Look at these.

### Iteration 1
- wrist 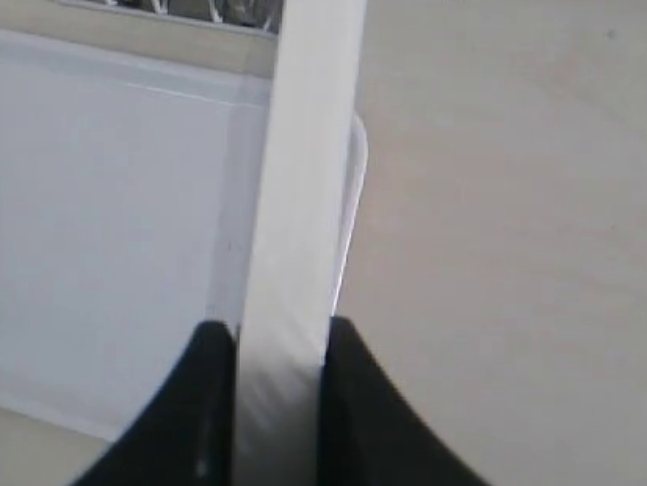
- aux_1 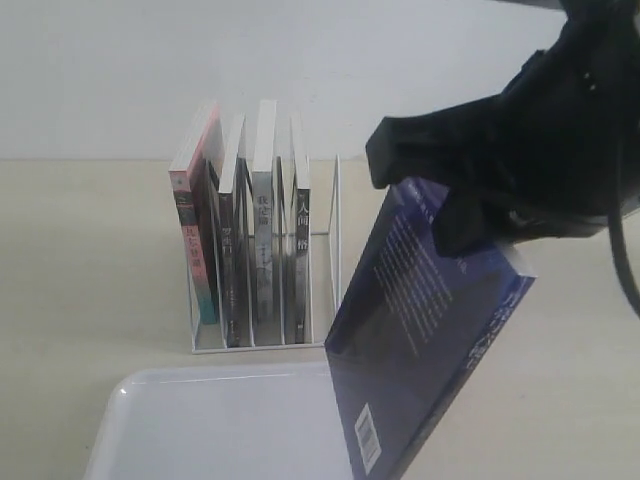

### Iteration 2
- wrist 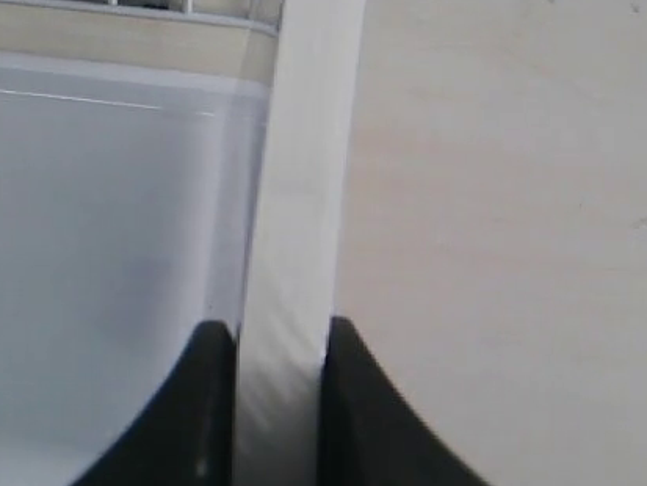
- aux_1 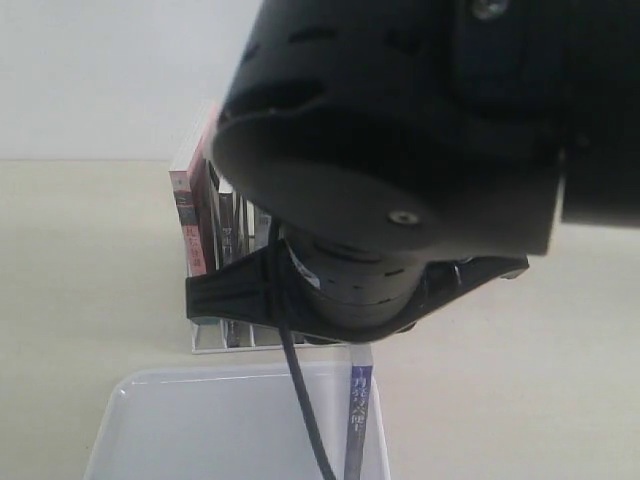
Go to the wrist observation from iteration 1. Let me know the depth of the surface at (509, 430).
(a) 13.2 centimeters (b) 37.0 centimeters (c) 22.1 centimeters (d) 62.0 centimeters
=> (b) 37.0 centimeters
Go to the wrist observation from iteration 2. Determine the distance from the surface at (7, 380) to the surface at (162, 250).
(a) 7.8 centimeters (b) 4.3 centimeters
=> (a) 7.8 centimeters
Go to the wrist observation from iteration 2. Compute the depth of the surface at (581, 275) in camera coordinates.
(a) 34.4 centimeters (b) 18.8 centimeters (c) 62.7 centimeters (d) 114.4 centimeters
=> (a) 34.4 centimeters
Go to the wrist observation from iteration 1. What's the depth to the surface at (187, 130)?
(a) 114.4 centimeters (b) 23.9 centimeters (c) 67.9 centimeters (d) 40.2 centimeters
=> (d) 40.2 centimeters
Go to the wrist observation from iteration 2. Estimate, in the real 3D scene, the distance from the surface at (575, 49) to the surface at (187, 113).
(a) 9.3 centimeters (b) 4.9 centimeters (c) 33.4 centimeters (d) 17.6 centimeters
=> (d) 17.6 centimeters
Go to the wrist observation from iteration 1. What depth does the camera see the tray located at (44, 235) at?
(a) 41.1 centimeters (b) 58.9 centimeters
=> (a) 41.1 centimeters
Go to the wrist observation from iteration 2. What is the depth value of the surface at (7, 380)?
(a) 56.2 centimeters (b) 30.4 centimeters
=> (b) 30.4 centimeters
